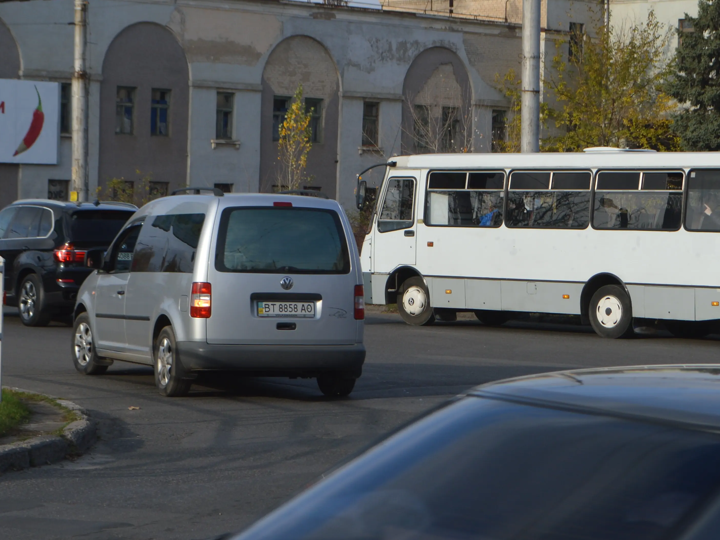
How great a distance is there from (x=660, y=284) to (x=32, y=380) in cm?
1173

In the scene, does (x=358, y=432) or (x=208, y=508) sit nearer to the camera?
(x=208, y=508)

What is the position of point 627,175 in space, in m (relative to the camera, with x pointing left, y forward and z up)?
(-4.46, 25.03, 1.58)

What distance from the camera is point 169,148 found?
5740 centimetres

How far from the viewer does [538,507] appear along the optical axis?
3131 mm

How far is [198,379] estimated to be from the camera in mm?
15857

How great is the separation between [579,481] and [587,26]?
67003 millimetres

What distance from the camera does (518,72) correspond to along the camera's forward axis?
63.8 m

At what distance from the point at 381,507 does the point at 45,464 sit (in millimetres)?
7842

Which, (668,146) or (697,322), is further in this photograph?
(668,146)

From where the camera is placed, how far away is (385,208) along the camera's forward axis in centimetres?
2823

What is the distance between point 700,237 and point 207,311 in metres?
11.7

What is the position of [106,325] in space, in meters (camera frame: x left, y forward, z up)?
(2.68, 16.11, -0.58)

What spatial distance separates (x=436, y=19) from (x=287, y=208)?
167 feet

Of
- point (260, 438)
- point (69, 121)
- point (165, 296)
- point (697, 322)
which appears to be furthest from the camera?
point (69, 121)

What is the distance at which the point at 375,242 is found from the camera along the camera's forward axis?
28.3m

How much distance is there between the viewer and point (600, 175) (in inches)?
1000

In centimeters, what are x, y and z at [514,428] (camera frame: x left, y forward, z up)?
(-35, 343, -36)

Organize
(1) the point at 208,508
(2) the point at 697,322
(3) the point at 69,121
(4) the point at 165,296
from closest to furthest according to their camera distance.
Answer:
(1) the point at 208,508 < (4) the point at 165,296 < (2) the point at 697,322 < (3) the point at 69,121

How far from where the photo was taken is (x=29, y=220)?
24.2 m

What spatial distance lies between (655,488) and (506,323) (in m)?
25.4

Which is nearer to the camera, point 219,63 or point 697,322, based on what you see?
point 697,322

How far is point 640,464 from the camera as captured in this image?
3.11 m
